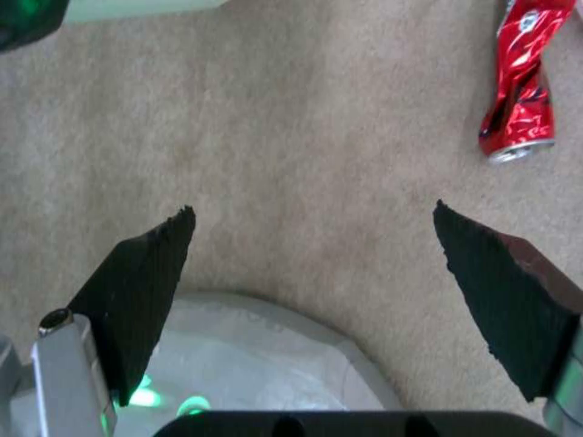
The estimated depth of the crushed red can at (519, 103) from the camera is 26.9 centimetres.
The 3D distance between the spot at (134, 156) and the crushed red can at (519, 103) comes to 46.4 centimetres.
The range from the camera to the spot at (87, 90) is 42.6 centimetres.
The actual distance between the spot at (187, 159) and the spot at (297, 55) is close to 18.2 centimetres.
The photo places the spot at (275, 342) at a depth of 39.5 centimetres.
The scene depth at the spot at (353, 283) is 37.3 centimetres.
